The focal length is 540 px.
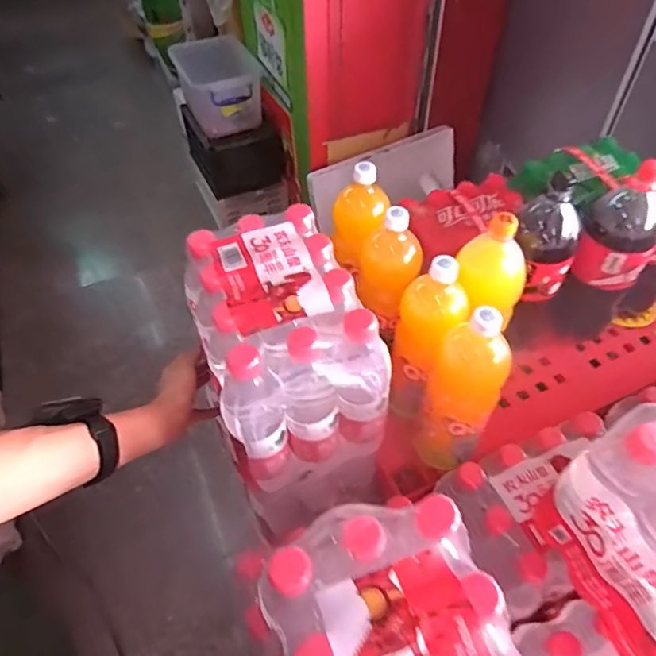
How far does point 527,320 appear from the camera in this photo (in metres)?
0.897

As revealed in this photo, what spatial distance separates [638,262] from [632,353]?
21.5cm

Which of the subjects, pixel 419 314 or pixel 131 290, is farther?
pixel 131 290

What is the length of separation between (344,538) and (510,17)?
5.835 feet

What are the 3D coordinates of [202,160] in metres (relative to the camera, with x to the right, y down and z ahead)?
(-0.473, -0.635, 2.021)

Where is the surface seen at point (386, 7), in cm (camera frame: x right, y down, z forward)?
(17.0, -93.4, 155.9)

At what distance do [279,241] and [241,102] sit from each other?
1.502 metres

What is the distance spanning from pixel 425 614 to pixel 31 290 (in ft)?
6.827

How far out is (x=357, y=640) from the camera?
35.7cm

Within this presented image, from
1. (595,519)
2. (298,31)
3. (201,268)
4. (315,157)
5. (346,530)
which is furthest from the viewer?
(315,157)

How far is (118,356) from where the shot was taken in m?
1.800

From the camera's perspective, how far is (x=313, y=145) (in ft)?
5.807

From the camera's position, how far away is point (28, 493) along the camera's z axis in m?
0.467

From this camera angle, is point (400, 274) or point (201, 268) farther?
point (400, 274)

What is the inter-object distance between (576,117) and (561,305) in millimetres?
1115

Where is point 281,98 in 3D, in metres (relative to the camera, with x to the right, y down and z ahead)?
(-0.162, -0.804, 1.870)

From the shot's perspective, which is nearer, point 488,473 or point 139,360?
point 488,473

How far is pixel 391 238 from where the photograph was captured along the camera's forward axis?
715 millimetres

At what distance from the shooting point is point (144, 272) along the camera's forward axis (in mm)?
2220

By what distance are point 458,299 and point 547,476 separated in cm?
24.2

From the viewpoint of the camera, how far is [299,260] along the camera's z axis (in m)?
0.579

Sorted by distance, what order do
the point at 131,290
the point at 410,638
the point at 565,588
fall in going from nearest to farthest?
1. the point at 410,638
2. the point at 565,588
3. the point at 131,290

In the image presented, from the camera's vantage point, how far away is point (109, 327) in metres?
1.838
